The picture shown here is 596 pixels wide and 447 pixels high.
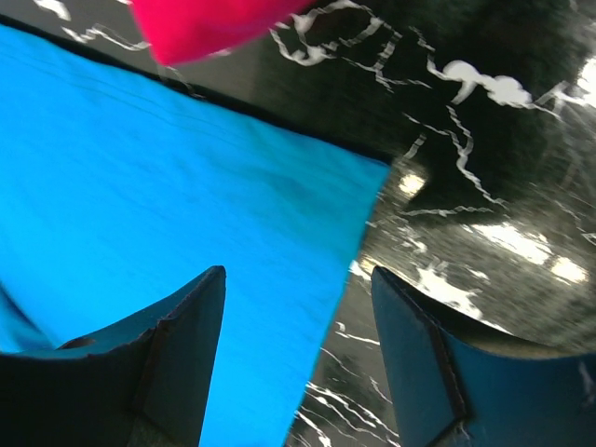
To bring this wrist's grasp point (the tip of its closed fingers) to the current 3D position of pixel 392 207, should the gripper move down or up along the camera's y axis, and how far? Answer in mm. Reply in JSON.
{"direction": "up", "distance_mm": 28}

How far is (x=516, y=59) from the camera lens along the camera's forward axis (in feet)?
0.377

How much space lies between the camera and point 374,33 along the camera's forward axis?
0.130 meters

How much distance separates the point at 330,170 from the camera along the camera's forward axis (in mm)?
166

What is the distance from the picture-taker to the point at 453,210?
150mm

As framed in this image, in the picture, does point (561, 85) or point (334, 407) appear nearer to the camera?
point (561, 85)

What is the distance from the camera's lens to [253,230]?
0.207 m

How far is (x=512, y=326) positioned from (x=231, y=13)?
169 millimetres

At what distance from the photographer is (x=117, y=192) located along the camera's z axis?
24.9cm

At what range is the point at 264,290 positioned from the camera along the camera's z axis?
231 millimetres

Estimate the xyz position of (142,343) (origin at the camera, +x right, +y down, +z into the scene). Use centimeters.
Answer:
(-3.3, 2.4, 7.5)

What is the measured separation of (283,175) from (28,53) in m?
0.180

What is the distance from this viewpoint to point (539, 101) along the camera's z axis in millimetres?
118

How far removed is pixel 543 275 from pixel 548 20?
0.093m

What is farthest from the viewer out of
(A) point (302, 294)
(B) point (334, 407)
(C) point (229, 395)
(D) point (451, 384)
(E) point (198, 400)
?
(C) point (229, 395)

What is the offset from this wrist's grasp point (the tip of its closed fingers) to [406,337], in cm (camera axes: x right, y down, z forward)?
(3.1, 1.1, -4.8)

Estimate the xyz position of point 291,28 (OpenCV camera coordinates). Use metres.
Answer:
(-0.004, -0.078, 0.142)

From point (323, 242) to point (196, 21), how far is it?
4.58 inches

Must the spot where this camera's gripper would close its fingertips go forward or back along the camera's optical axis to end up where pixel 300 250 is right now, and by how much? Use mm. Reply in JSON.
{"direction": "forward", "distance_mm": 50}

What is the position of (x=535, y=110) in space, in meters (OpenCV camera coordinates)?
(0.077, -0.039, 0.120)

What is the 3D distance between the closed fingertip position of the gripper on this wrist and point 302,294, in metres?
0.071

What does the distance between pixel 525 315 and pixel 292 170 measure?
0.123 m

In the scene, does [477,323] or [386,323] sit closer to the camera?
[477,323]

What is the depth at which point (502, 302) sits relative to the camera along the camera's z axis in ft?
0.528

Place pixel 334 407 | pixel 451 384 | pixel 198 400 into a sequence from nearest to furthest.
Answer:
pixel 451 384, pixel 198 400, pixel 334 407

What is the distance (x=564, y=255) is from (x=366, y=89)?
100mm

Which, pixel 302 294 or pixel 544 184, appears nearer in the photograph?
pixel 544 184
